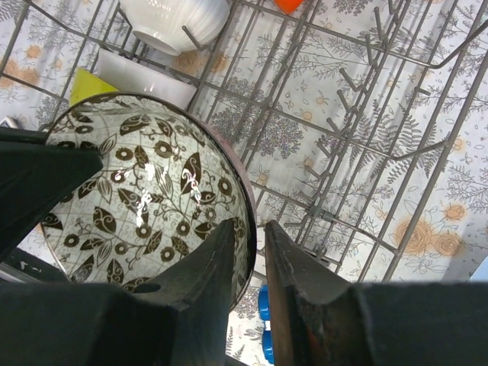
- If a person carried the white bowl at pixel [124, 74] to the patterned bowl at pixel [140, 215], would they be moving it farther from the camera or closer to the camera?
a. farther b. closer
- b
- For the gripper to distance itself from the patterned bowl at pixel [140, 215], does it need to move left or right?
a. left b. right
- b
- What's the horizontal direction, as seen in this image, that the white bowl at pixel [124, 74] should be moved to line up with the gripper?
a. left b. right
- b
- Considering only the image's vertical axis, to reach the white bowl at pixel [124, 74], which way does the patterned bowl at pixel [140, 215] need to move?
a. up b. down
- a
